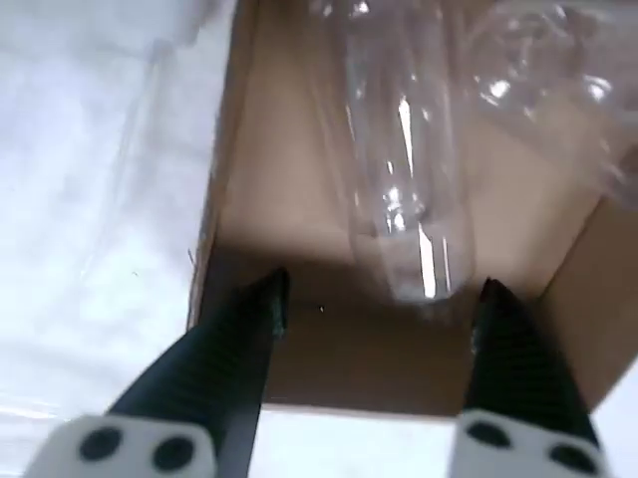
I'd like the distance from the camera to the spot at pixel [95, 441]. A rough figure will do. Roughly 0.07 m.
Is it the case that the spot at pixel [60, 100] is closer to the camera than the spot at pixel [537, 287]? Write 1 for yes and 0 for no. 1
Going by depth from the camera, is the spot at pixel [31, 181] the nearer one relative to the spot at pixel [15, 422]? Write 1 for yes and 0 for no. 1
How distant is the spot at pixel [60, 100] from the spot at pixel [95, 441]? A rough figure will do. Roughly 0.12 m.
